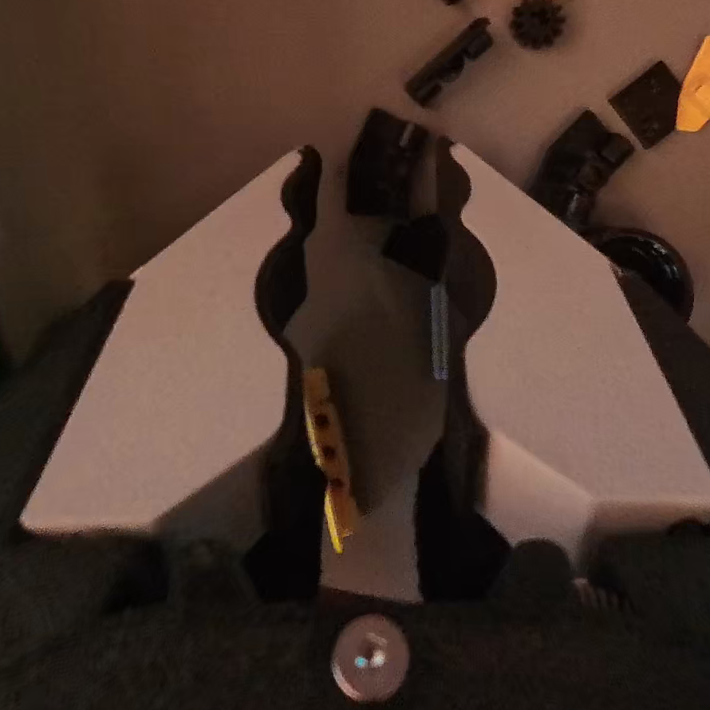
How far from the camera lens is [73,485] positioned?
0.072 metres

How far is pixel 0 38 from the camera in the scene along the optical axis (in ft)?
0.513

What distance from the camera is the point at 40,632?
0.063m

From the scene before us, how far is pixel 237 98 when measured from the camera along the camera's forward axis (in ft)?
0.512

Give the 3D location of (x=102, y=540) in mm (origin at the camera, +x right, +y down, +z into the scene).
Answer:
(-24, 16, 69)

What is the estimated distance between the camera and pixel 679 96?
14.6cm

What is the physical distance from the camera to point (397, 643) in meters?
0.058

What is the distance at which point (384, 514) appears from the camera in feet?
0.587

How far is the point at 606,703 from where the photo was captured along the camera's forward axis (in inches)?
2.11

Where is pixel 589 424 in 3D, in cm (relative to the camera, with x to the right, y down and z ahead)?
(2.7, 0.7, 7.5)

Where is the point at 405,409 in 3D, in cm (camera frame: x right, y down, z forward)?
(1.4, 1.1, 17.2)

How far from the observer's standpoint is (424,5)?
0.483ft
